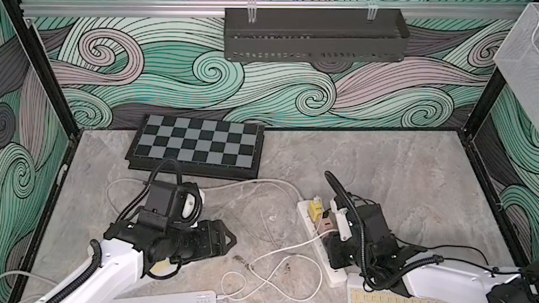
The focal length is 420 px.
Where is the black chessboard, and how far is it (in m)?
(200, 144), 1.157 m
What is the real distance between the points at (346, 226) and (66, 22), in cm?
81.7
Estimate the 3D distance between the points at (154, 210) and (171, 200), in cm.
3.1
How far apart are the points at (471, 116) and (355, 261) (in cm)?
71.5
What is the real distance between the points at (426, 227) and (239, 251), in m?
0.46
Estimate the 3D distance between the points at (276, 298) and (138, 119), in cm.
65.4
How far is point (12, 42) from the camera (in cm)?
98.9
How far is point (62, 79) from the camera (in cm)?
117.2
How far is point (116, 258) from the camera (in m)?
0.56
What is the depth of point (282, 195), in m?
1.09
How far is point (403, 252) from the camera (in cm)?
69.9
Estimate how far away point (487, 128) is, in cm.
120.2
